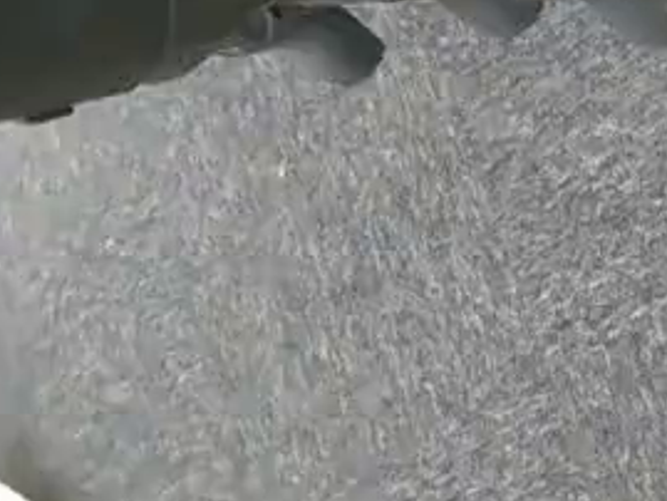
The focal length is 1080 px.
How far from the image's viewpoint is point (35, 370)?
1.625 m

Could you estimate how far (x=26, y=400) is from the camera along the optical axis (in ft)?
5.445

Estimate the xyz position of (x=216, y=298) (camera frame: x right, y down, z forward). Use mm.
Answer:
(-122, 55, 1209)

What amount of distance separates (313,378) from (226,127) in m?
0.298

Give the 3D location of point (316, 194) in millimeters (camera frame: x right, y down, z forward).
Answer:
(-12, -52, 1053)

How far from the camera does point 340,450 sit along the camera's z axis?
3.378 ft

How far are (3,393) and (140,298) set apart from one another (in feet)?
1.601

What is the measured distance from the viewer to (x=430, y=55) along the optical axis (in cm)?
91.2

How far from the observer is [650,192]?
0.716 m

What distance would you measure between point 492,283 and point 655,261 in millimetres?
167

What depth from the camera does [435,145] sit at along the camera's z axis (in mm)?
908

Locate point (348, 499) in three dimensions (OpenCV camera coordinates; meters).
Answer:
(0.016, 0.238, 1.021)

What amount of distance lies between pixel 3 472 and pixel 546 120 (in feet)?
4.035

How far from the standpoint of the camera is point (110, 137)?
142.2 centimetres

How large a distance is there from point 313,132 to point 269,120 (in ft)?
0.269

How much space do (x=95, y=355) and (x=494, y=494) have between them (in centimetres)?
75.9

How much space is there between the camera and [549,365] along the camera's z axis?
2.618ft

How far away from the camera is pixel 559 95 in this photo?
0.788 metres
